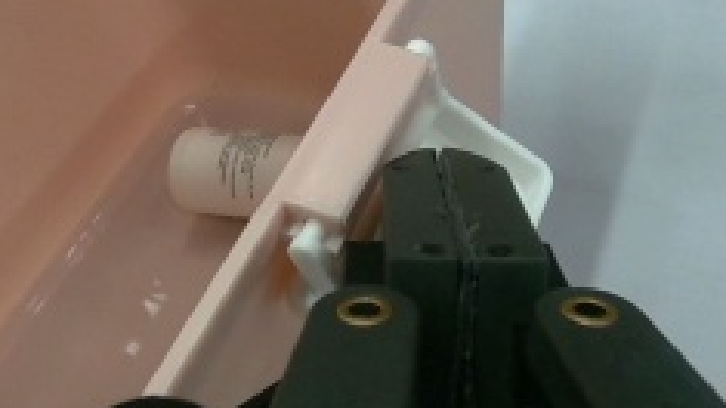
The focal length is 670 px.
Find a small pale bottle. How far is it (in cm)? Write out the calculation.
Pixel: (233, 168)
Edge pixels: (229, 214), (236, 131)
Span in the image = √((236 − 229)² + (214 − 131)²) = 83 px
Actual span ≈ 2.9 cm
Depth = focal length × actual span ÷ span in the image = 670 × 2.9 ÷ 83 = 23.4 cm
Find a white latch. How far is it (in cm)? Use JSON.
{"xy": [468, 134], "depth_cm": 12.5}
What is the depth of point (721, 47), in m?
0.27
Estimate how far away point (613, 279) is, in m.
0.22
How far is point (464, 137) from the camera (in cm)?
12.5
